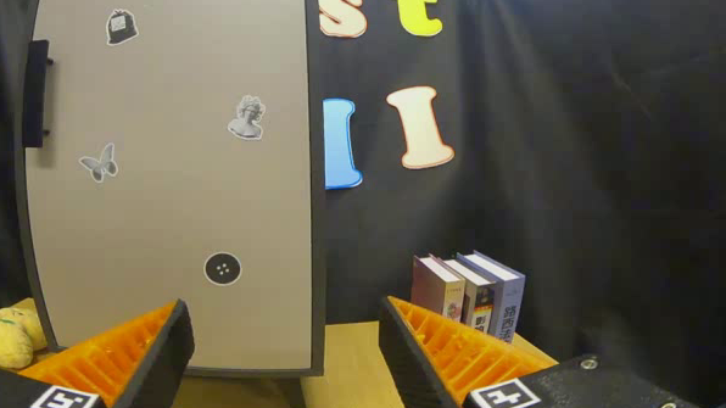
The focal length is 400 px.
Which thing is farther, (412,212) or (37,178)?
(412,212)

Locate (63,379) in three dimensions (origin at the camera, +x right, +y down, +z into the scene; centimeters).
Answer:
(-7.6, 6.2, 7.3)

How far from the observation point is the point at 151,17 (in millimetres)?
356

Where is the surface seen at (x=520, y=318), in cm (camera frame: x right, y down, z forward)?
(43.2, 36.2, 94.6)

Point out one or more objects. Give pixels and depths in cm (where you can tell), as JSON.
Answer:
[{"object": "pale plush toy", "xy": [1, 340]}, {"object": "tall pale cabinet", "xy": [178, 122], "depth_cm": 38.9}]

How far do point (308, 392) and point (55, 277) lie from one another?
45.5cm

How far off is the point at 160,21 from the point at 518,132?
926mm

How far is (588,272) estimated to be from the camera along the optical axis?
77.8 cm

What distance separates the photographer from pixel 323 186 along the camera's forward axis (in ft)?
1.429

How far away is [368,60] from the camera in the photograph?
127.2 centimetres

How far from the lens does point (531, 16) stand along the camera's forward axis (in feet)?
2.864

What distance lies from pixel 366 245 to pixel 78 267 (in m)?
0.950

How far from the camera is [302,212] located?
1.430 ft

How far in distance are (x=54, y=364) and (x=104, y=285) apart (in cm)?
40.9

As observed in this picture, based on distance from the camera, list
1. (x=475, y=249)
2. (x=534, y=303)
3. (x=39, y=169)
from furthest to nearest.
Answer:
(x=475, y=249)
(x=534, y=303)
(x=39, y=169)

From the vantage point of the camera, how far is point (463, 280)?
1.778 feet

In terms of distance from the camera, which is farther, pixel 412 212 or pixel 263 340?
pixel 412 212

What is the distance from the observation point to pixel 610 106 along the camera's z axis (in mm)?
707
